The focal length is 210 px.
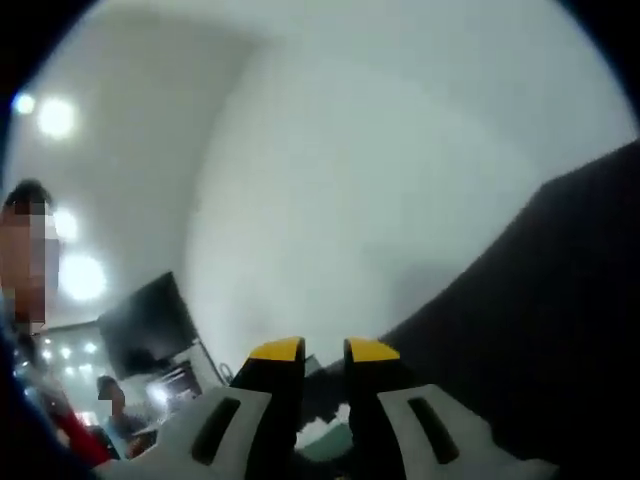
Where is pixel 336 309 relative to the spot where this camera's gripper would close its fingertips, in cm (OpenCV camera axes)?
(3.9, 20.4, 64.3)

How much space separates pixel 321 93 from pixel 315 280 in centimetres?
73.2

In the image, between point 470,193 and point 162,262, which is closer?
point 470,193

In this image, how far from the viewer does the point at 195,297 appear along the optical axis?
6.264ft

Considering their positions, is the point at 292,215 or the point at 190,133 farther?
the point at 190,133

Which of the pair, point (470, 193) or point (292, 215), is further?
point (292, 215)

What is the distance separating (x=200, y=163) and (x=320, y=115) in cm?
114.7

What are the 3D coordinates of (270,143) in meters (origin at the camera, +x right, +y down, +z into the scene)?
(-0.239, -0.442, 0.871)

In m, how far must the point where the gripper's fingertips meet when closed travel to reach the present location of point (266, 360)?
0.059

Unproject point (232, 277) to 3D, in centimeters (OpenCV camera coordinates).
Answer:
(-57.6, 23.4, 124.7)

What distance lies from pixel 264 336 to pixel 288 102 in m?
1.239

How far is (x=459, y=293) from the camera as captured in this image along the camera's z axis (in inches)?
14.43

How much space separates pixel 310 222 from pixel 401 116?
1.612 feet

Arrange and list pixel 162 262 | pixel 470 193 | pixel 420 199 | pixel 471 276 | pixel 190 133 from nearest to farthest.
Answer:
1. pixel 471 276
2. pixel 470 193
3. pixel 420 199
4. pixel 190 133
5. pixel 162 262

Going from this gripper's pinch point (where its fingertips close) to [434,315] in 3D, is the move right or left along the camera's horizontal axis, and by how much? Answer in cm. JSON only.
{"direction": "right", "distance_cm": 22.6}

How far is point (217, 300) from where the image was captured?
1.492 metres

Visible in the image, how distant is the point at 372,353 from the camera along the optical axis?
0.088 metres

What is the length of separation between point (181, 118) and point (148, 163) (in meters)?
0.372

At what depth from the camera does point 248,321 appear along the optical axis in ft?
3.993

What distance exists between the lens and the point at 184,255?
5.847 feet

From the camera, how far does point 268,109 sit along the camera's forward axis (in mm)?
858

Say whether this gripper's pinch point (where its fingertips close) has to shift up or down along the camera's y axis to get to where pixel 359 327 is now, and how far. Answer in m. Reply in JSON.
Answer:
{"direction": "down", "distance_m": 0.260}

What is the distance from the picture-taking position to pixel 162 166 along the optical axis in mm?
1099

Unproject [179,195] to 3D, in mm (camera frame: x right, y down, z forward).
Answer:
(-1134, -357, 1369)

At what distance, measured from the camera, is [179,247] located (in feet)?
5.440

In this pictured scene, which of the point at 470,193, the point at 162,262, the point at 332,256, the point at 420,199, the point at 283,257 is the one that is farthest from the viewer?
the point at 162,262

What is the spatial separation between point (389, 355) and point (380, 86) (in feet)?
2.373
